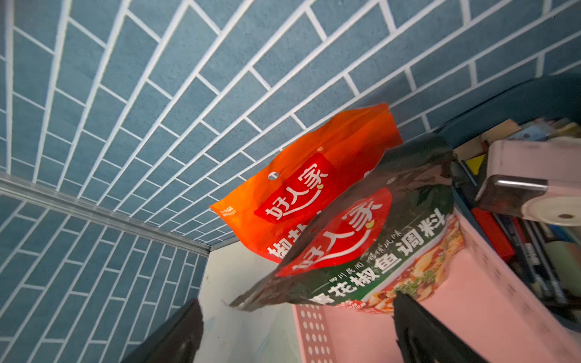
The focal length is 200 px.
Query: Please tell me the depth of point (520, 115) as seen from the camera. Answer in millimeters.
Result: About 279 millimeters.
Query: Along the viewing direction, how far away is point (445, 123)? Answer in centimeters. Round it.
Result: It's roughly 32 centimeters from the lens.
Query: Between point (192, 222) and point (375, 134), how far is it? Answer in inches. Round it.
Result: The distance is about 24 inches.
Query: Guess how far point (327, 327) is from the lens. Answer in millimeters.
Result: 334 millimeters or so.
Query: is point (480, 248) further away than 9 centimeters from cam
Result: yes
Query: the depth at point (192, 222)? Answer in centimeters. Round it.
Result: Estimated at 63 centimeters.
